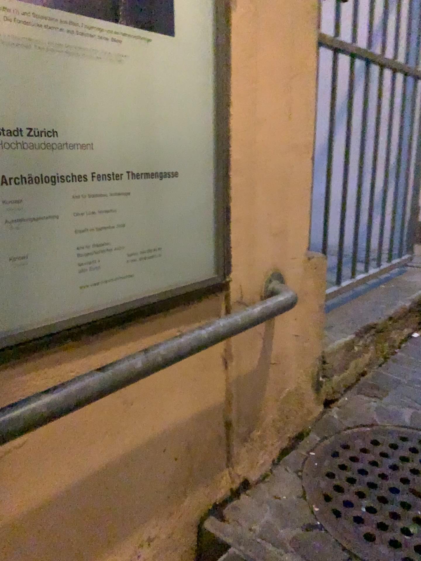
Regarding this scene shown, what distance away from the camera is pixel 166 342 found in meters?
0.76

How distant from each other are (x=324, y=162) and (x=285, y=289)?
1763mm

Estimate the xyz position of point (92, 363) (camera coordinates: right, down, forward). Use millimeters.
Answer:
(-190, 145, 755)

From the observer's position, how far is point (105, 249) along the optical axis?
2.43 feet

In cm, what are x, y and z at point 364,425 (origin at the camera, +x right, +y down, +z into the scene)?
(46, 45, 139)

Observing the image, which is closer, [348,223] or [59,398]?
[59,398]

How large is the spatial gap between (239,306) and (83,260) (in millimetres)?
408

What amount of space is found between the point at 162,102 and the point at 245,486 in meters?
0.89

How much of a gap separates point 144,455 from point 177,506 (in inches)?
7.3

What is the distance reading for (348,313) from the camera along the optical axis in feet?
5.64

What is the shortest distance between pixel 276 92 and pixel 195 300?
49 centimetres

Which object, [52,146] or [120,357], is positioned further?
[120,357]

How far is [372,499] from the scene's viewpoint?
1.12 m

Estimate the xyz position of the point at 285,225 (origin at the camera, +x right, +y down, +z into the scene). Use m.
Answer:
(0.18, -0.12, 1.12)

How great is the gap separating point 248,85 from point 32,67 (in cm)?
46

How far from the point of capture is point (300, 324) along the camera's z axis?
4.15ft

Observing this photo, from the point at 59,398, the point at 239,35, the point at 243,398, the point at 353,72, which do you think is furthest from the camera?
the point at 353,72

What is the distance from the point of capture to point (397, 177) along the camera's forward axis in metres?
2.21

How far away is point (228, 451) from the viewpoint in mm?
1096

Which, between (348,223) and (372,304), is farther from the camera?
(348,223)

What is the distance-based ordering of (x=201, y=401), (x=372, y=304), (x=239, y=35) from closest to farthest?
(x=239, y=35), (x=201, y=401), (x=372, y=304)

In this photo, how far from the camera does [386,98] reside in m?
2.27

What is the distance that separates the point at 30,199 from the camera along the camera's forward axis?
0.64 meters
